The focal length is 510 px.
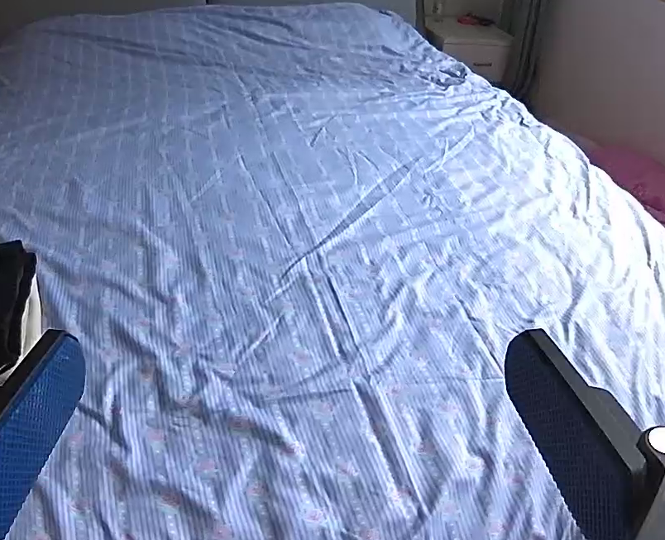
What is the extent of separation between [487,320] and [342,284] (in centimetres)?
22.8

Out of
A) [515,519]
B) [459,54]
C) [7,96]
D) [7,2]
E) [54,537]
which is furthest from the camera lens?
[459,54]

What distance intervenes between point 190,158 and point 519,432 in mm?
785

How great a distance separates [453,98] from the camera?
1.39 meters

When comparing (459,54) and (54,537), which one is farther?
(459,54)

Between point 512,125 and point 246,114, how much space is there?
0.71 meters

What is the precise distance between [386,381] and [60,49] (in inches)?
57.00

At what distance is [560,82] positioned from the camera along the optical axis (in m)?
2.15

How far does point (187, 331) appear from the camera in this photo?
675 millimetres

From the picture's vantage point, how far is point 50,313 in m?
0.66

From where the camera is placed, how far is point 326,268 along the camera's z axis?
79.9cm

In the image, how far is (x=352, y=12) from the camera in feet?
5.57

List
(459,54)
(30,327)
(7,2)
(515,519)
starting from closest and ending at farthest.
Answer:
(515,519) → (30,327) → (7,2) → (459,54)

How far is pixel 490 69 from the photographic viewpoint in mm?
2306

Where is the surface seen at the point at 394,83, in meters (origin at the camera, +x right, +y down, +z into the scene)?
(0.187, -0.539, 1.421)

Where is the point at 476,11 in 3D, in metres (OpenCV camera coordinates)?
(0.802, -1.348, 2.408)

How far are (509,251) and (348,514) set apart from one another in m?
0.54

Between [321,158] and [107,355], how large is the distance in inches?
23.76

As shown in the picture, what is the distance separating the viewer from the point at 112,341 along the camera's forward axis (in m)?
0.64

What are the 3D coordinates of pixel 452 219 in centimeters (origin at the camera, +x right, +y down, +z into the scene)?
(22.2, -9.0, 92.9)

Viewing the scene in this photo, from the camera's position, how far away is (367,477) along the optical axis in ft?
1.83

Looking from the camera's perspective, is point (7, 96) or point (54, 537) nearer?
point (54, 537)
